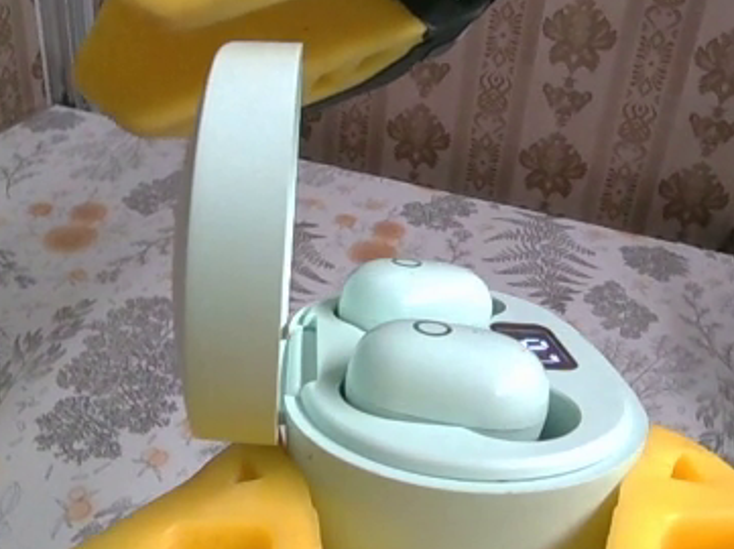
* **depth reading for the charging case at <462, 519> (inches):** 2.7
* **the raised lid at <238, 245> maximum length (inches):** 1.5
